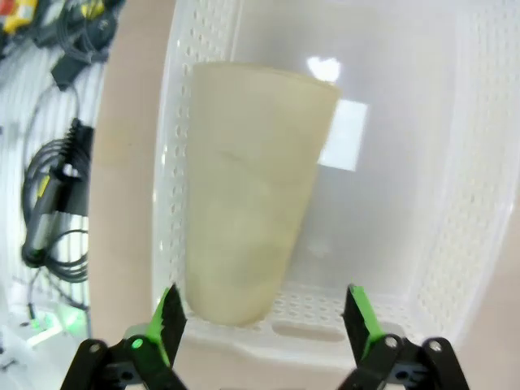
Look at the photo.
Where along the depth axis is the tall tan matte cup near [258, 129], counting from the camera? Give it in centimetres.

~12.9 cm

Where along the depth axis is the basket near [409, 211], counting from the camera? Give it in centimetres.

~22.5 cm

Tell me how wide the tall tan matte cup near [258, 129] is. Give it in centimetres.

~6.6 cm

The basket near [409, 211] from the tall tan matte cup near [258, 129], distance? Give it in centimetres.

~16.2 cm

